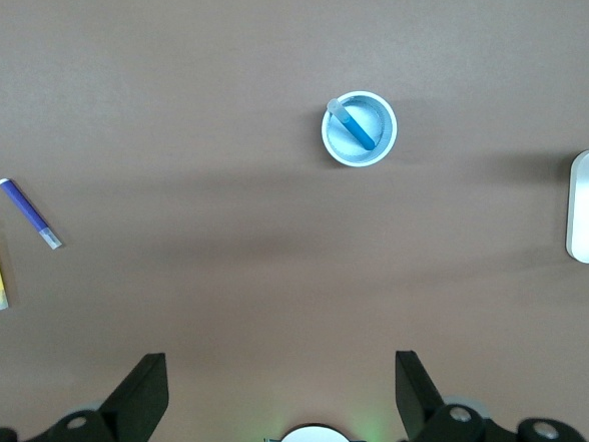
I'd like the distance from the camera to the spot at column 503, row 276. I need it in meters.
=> Roughly 0.59 m
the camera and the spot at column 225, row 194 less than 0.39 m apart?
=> No
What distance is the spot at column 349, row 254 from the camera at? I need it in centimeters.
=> Roughly 60 cm
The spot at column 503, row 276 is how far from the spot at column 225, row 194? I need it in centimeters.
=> Roughly 45 cm
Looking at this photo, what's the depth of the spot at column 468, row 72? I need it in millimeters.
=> Roughly 519 mm
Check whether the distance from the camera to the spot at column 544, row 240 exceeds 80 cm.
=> No
